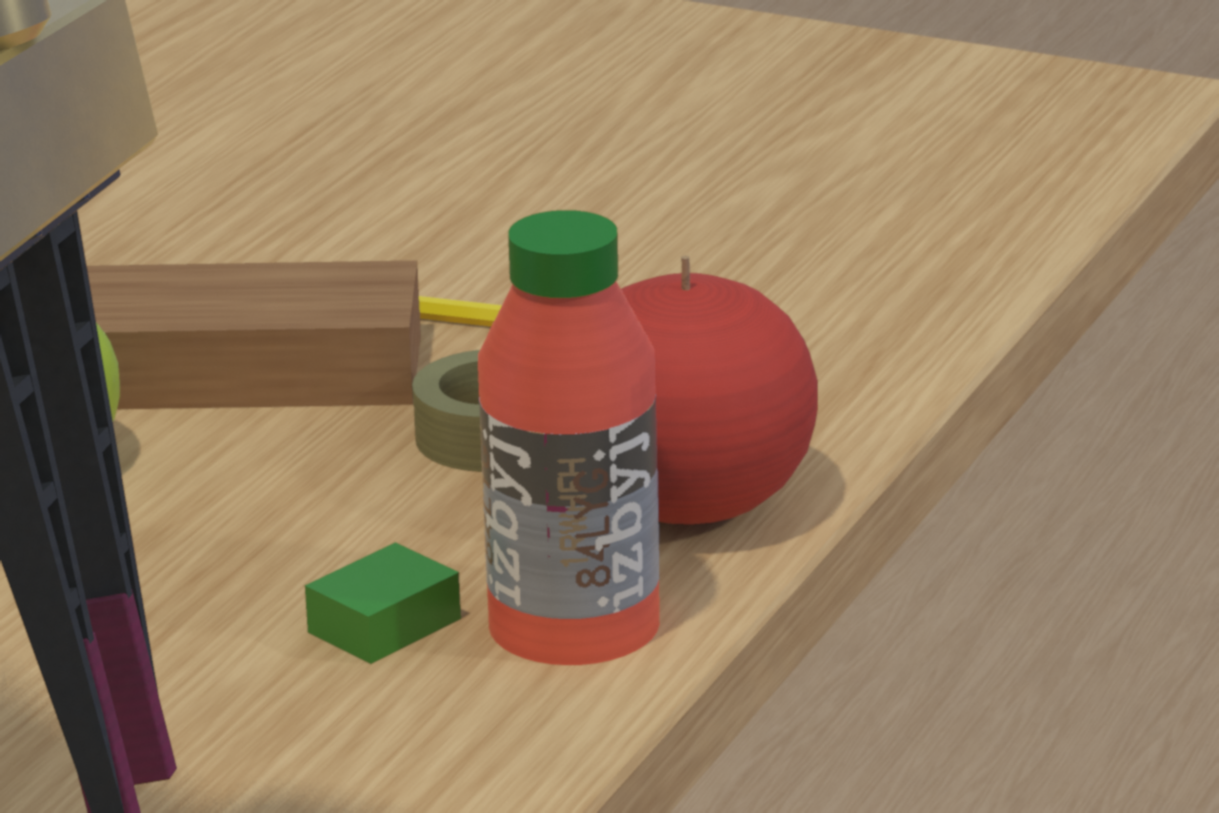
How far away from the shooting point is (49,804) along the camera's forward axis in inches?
41.74

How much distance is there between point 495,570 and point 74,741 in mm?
335

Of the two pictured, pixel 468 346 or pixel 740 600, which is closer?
pixel 740 600

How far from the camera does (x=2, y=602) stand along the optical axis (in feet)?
3.81

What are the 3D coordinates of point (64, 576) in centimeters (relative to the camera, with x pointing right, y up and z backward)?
(-10.7, -3.3, -78.3)

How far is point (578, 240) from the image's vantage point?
108.3cm

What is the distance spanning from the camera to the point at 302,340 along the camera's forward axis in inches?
49.65

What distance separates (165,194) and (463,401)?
21.6 centimetres

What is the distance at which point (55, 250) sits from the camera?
0.81 meters

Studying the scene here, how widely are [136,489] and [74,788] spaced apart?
0.567ft

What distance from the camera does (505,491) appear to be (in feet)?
3.62

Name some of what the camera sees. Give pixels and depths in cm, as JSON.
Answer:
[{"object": "block", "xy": [261, 333], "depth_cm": 126.0}]

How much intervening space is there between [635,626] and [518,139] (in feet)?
1.25

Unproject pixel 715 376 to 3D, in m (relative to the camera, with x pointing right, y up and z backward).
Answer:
(0.031, 0.009, -1.152)

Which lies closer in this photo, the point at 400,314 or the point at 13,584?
the point at 13,584

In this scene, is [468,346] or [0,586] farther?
[468,346]

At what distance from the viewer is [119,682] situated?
0.82 metres

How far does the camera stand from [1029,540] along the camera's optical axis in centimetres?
301.8
